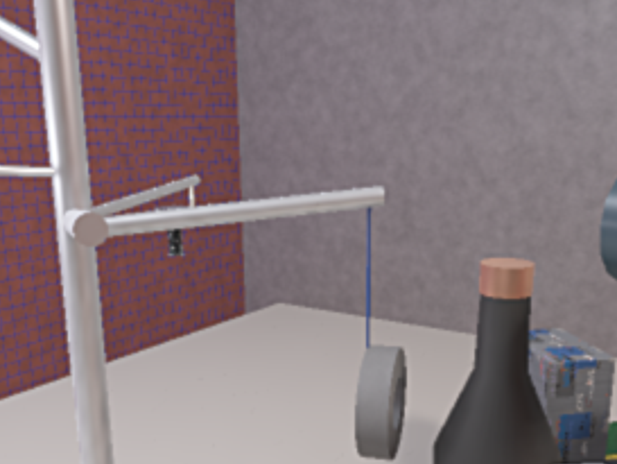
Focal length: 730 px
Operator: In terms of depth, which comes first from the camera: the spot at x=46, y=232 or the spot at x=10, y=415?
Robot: spot at x=10, y=415
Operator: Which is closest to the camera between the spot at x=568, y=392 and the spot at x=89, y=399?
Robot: spot at x=89, y=399
